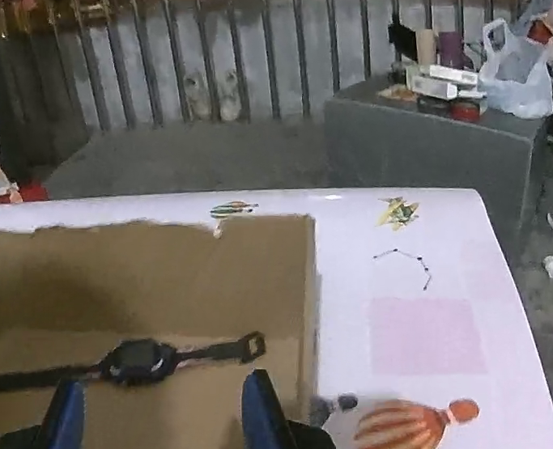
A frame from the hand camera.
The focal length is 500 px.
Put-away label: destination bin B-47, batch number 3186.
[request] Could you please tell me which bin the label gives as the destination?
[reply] The label gives bin B-47 as the destination.
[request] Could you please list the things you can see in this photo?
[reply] There is a black watch, an open cardboard box, a pale table with printed pictures, a grey block-like stand with assorted items and a plastic bag on it, a row of metal bars, and dark gripper fingers.
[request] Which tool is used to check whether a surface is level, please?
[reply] A spirit level.
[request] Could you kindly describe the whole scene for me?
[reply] In the foreground, two dark gripper fingers reach over an open cardboard box that holds a black watch. The box sits on a pale pinkish-white table printed with colourful pictures, including striped balloon shapes. Behind it are a grey floor, a row of vertical metal bars, and a grey block-like stand with assorted items and a plastic bag on top.
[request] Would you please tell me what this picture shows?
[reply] It shows a dark gripper held over an open cardboard box with a black watch inside, resting on a pale decorated table.
[request] Ranking the black wristwatch near 135,361 and the grey cabinet near 431,146 by distance from the camera, which comes out farther?
[reply] the grey cabinet
[request] hey which is further back, the pink table near 431,332 or the point at 358,112
[reply] the point at 358,112
[request] need distance the point at 449,351 to the black wristwatch near 135,361
Roughly is fine.
[reply] approximately 250 millimeters
